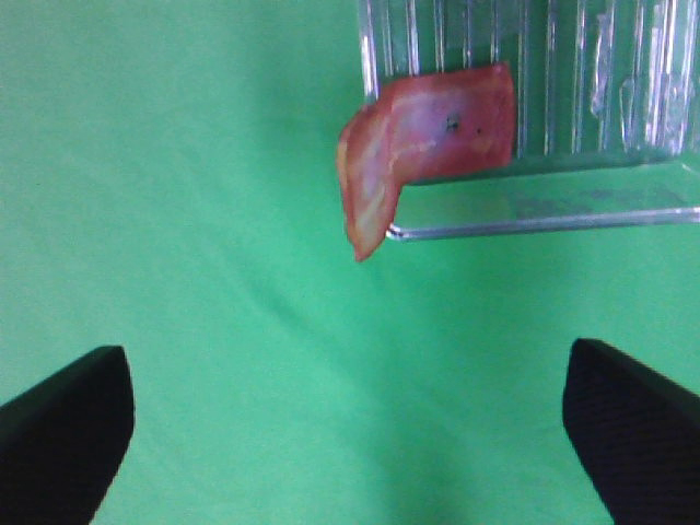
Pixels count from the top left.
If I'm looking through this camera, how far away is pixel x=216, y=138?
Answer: 9.6 inches.
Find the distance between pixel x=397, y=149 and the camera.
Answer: 8.8 inches.
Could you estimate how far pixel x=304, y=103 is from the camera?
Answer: 9.3 inches.
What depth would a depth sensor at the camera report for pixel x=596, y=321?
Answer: 10.2 inches.
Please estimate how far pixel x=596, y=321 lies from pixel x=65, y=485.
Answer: 9.3 inches.
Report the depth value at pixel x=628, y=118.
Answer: 8.8 inches.
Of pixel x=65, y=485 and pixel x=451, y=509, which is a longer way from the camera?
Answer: Pixel x=451, y=509.
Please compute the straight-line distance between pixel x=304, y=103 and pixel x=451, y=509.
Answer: 9.4 inches.
